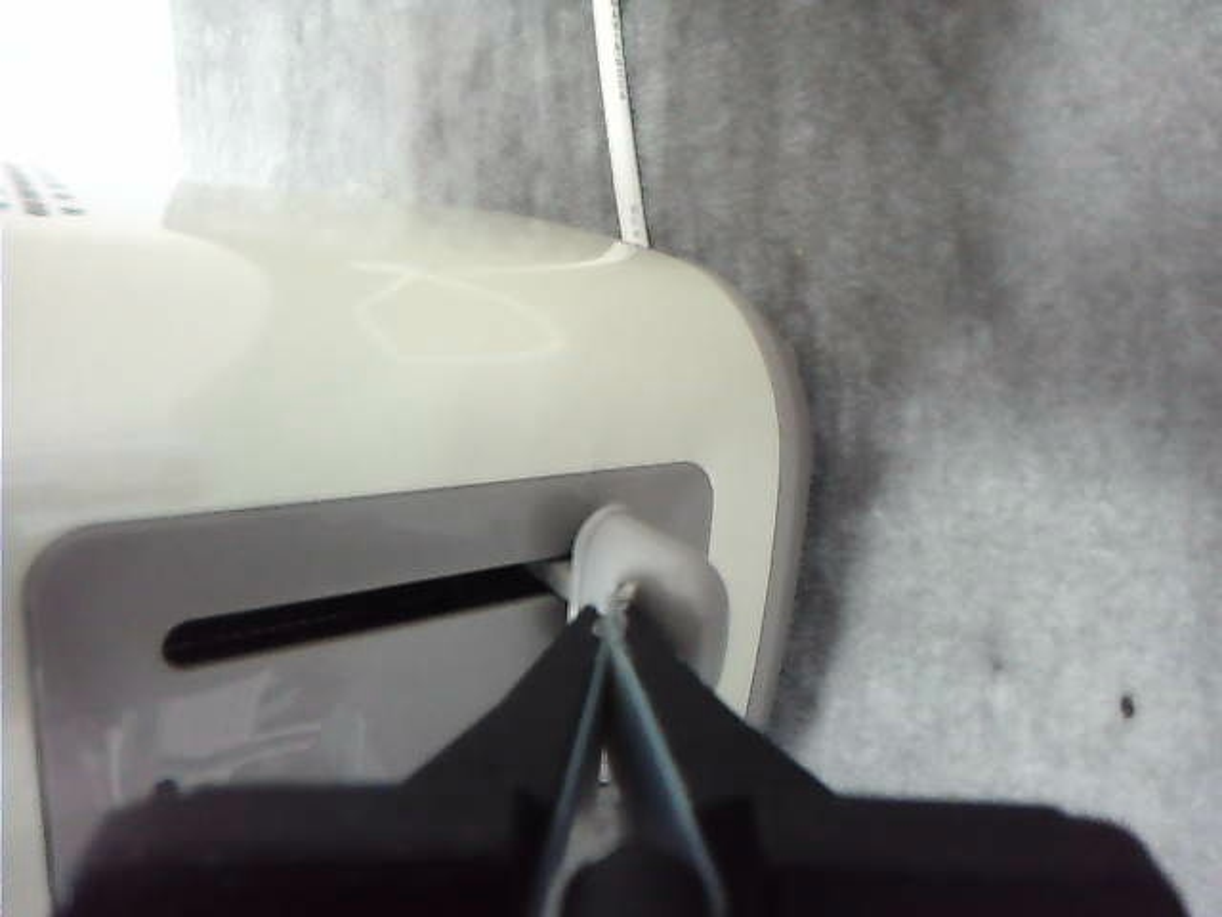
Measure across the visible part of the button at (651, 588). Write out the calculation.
Actual size ≈ 2.8 cm
Opposite edges: (573, 552), (727, 623)
Size in the image = √((727 - 573)² + (623 - 552)²) = 170 px
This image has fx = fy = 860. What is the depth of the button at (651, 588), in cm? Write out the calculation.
Distance from the camera = focal length · actual size / size in the image = 860 · 2.8 / 170 = 14.2 cm
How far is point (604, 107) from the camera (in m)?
0.236
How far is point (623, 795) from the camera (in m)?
0.112
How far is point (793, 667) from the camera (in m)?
0.201
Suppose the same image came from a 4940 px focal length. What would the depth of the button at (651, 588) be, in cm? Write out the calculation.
Distance from the camera = focal length · actual size / size in the image = 4940 · 2.8 / 170 = 81.4 cm
